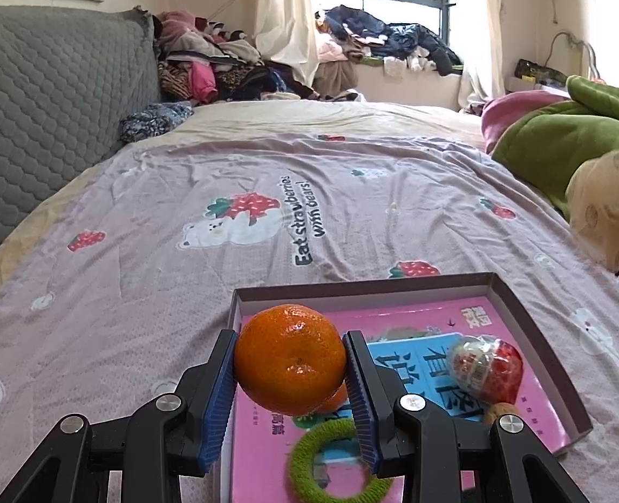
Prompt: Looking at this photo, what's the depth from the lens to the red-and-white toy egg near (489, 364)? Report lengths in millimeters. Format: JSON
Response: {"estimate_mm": 228}

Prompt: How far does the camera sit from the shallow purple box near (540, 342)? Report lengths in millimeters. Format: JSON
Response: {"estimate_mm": 265}

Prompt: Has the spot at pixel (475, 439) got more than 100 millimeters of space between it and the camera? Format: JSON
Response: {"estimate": false}

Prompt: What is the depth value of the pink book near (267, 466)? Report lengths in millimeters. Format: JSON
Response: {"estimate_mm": 205}

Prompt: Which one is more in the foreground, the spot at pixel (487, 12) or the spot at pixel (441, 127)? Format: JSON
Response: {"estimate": "spot at pixel (441, 127)"}

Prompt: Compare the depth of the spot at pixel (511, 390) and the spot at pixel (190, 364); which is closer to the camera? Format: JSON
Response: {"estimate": "spot at pixel (511, 390)"}

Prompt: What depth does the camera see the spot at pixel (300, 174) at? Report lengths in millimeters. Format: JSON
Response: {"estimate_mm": 634}

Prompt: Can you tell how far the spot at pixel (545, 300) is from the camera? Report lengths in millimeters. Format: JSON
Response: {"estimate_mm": 348}

